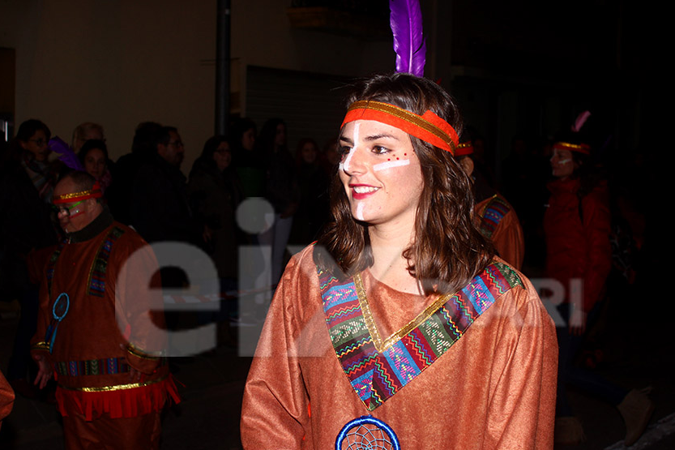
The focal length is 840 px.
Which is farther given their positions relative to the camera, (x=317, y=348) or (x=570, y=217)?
(x=570, y=217)

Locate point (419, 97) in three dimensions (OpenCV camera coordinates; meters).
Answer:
(0.23, -0.36, 2.38)

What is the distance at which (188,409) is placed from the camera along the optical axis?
20.4 ft

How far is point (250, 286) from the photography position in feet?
29.1

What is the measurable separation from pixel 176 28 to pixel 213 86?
0.96 m

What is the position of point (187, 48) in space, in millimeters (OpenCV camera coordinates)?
(-2034, -2396, 11359)

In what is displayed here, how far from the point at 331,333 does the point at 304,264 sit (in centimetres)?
25

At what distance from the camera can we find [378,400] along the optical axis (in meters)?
2.31

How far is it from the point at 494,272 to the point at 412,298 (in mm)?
243

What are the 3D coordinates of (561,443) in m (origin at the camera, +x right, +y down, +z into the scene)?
(1.49, 1.45, 5.56)

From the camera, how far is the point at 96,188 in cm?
433

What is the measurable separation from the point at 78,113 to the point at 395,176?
842 cm

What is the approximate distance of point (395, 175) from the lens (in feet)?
7.79

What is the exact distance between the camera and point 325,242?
2.60m

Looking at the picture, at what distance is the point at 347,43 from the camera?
1461cm

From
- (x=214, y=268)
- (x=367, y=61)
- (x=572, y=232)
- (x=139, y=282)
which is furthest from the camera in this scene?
(x=367, y=61)

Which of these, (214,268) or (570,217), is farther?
(214,268)

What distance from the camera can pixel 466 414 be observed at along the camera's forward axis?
2.29 m

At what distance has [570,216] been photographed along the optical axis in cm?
555

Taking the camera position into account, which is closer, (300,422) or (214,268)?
(300,422)

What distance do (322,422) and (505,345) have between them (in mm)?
569

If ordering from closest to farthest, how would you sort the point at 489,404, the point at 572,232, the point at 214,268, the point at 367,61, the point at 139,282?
the point at 489,404
the point at 139,282
the point at 572,232
the point at 214,268
the point at 367,61

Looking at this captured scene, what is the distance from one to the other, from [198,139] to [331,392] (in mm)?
9609
